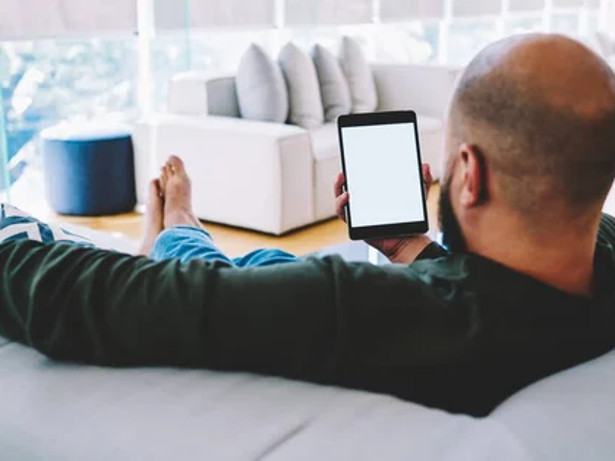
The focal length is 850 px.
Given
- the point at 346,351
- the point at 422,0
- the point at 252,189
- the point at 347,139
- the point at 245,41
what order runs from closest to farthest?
the point at 346,351 → the point at 347,139 → the point at 252,189 → the point at 245,41 → the point at 422,0

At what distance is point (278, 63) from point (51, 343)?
4.08 meters

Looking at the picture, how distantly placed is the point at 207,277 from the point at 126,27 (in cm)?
446

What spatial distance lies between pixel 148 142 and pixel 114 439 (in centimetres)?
390

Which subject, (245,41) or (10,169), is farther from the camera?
(245,41)

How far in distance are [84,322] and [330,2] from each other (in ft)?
19.0

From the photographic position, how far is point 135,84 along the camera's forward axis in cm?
530

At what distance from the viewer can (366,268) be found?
874mm

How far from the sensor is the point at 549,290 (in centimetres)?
91

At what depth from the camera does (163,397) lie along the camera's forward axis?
763 mm

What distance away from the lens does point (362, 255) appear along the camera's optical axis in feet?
8.56

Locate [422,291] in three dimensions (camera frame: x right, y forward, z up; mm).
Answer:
(118, 872, -63)

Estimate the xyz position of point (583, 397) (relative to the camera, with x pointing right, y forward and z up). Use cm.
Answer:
(25, 76, -15)

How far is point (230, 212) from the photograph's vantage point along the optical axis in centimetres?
428

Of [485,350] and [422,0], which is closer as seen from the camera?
[485,350]

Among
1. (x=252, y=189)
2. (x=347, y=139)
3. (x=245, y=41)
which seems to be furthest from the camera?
(x=245, y=41)

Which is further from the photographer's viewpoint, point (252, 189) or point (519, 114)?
point (252, 189)

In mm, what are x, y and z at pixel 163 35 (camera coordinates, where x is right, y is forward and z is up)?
(-880, 5202, 1189)

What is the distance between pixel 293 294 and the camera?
0.83 meters

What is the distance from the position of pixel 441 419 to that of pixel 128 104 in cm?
486

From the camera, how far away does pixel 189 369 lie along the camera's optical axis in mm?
828

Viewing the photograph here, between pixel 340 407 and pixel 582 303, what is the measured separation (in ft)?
1.11

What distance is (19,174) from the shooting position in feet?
16.1
